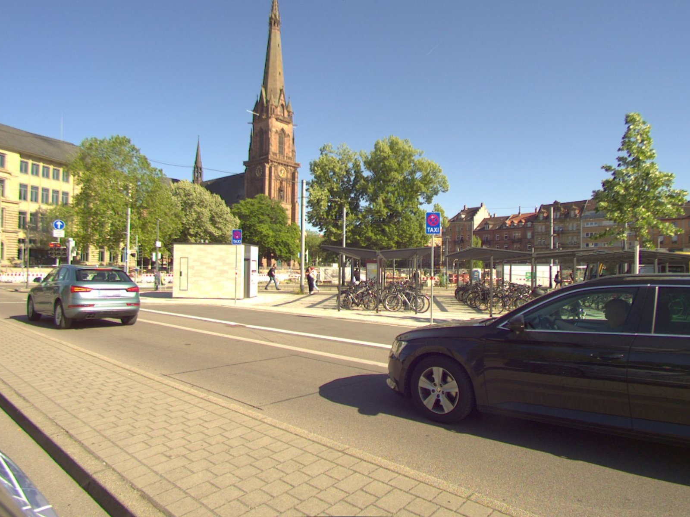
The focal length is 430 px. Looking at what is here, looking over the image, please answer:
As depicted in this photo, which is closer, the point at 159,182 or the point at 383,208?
the point at 383,208

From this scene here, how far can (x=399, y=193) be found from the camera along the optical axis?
193 ft

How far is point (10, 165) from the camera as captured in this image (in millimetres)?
66962

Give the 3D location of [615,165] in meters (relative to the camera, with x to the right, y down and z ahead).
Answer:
(7.35, -2.47, 11.64)

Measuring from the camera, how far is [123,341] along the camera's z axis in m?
8.83

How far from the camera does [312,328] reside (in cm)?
1197

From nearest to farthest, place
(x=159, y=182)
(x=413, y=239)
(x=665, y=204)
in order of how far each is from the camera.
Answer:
(x=665, y=204), (x=413, y=239), (x=159, y=182)

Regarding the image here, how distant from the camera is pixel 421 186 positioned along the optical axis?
188ft

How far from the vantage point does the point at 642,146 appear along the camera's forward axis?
11498 mm

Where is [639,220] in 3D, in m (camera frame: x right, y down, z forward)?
(7.27, -0.90, 10.56)

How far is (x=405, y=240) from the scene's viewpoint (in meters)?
57.2

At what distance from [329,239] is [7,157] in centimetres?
5139

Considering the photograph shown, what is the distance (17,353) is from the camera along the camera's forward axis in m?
6.92

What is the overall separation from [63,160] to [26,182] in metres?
8.61

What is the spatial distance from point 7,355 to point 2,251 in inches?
2999

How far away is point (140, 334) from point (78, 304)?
1.50 meters

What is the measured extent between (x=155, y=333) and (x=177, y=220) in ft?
201

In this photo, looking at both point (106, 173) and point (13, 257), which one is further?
point (13, 257)

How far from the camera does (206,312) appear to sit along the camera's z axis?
52.8ft

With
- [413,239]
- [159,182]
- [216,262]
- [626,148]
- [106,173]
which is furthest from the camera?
[159,182]

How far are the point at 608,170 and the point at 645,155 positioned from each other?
0.88 meters

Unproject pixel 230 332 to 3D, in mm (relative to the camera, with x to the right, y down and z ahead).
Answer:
(-2940, 1845, 11033)

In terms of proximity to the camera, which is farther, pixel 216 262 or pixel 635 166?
pixel 216 262
